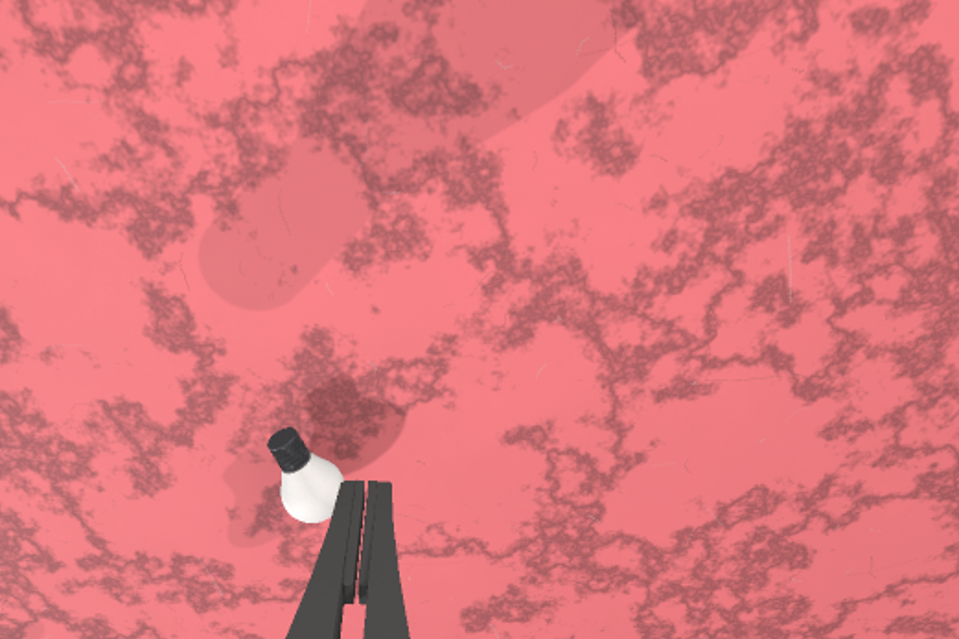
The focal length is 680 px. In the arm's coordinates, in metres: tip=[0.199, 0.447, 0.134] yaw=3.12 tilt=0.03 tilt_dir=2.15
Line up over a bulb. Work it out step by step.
Bulb: pixel (304, 477)
Spot straight below the gripper: (382, 282)
Error right in the image ≈ -0.029 m
Error up in the image ≈ -0.069 m
Image right, in the arm's axes = (cos(yaw), sin(yaw)) = (cos(3.12), sin(3.12)) = (-1.000, 0.022)
Image up, in the arm's axes = (-sin(yaw), cos(yaw)) = (-0.022, -1.000)
Move = error right × image right + error up × image up = -0.029 × (-1.000, 0.022) + (-0.069) × (-0.022, -1.000) = (0.031, 0.068) m
New position = tip + move = (0.199, 0.447) + (0.031, 0.068) = (0.230, 0.515) m
Length of the move = √(0.031² + 0.068²) = 0.075 m
Lined up before the move (within 0.02 m)? 0.075 ≥ 0.02, so no
